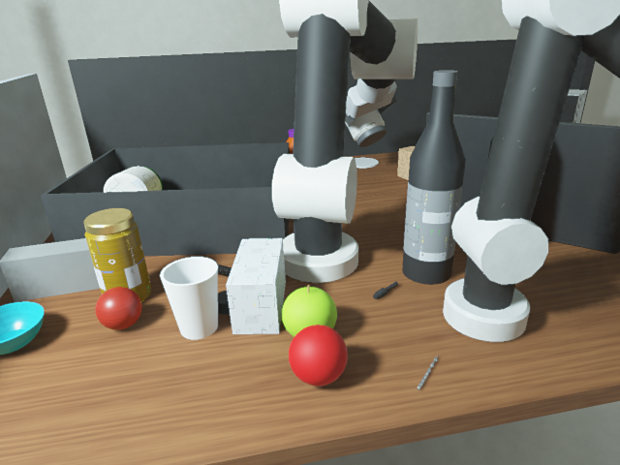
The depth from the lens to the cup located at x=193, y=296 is 0.530 m.
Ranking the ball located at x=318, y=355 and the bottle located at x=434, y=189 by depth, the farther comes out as the bottle.
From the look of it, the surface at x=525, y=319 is 0.540 m from the camera.
